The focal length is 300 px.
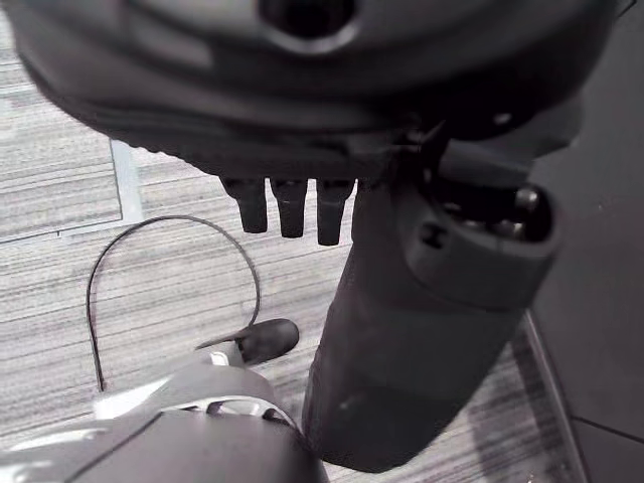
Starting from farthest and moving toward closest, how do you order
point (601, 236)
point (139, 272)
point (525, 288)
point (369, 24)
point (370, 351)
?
1. point (139, 272)
2. point (601, 236)
3. point (370, 351)
4. point (525, 288)
5. point (369, 24)

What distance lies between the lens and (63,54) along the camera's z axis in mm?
44

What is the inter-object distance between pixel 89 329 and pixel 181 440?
512 millimetres

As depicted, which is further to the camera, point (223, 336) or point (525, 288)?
point (223, 336)

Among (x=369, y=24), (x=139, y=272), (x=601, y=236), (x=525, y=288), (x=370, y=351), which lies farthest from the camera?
(x=139, y=272)

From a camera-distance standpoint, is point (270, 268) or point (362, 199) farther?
point (270, 268)

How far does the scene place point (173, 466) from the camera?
117 millimetres

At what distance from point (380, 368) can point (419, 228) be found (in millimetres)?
54

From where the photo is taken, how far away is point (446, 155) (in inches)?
2.08

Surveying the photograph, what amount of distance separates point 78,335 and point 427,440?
0.610 m

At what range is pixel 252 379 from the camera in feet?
0.851

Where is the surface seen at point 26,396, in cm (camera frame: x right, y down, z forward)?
(-47.9, 23.1, 49.0)

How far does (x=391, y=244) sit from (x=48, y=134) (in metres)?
0.783

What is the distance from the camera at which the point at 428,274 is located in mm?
62

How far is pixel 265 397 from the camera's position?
0.693 feet

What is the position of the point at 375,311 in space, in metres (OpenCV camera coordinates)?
(0.014, 0.016, 0.082)

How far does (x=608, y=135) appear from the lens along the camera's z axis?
0.276 m

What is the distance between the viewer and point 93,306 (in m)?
0.533

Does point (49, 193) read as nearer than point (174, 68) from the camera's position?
No

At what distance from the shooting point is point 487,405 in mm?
646

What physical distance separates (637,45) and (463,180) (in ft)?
1.067

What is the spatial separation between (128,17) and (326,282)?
0.624m

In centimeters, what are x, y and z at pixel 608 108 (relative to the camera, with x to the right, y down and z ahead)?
(25.2, -12.9, 27.0)
